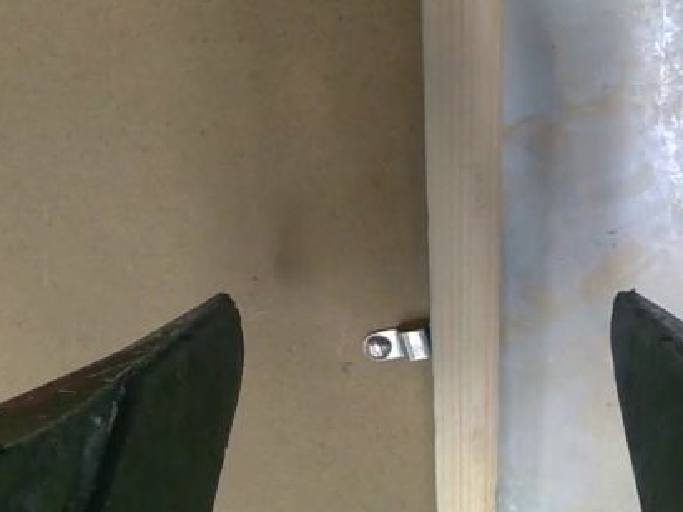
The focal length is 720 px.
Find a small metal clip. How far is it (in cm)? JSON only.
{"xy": [389, 344], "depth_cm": 17.2}
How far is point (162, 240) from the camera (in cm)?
17.2
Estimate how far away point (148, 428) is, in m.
0.10
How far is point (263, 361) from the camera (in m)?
0.18
